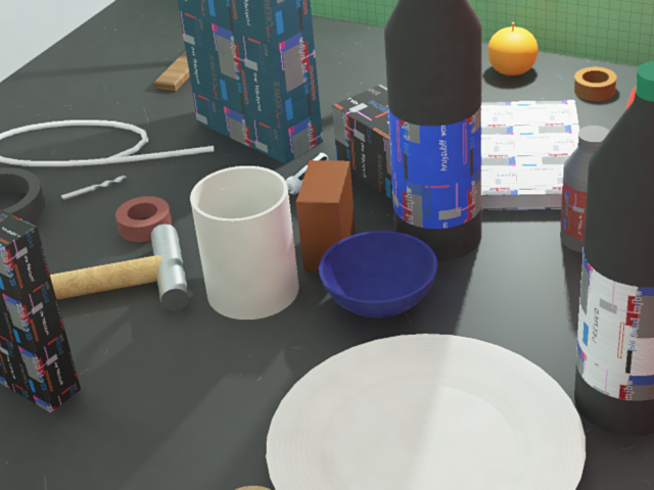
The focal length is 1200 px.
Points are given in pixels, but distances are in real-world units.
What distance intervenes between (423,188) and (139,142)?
0.41 meters

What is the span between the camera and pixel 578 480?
92.2cm

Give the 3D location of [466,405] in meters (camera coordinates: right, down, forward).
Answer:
(0.118, 0.136, 1.012)

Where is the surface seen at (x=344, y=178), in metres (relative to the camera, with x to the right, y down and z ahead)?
(0.017, -0.065, 1.164)

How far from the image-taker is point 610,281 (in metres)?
0.89

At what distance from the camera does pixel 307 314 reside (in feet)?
3.71

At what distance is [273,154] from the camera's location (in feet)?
4.45

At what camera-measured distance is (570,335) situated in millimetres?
1080

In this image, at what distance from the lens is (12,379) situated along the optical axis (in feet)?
3.49

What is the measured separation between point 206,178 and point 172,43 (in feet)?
1.78

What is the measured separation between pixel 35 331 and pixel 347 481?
28.9cm

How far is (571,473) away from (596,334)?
4.31 inches

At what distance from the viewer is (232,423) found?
1.02 metres

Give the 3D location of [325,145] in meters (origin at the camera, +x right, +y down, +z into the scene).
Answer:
(-0.002, -0.114, 1.375)

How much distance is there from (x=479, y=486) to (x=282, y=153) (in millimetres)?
526

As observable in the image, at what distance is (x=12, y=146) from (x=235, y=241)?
46.9cm

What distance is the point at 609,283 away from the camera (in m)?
0.90

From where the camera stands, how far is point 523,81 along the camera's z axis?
1.46 meters
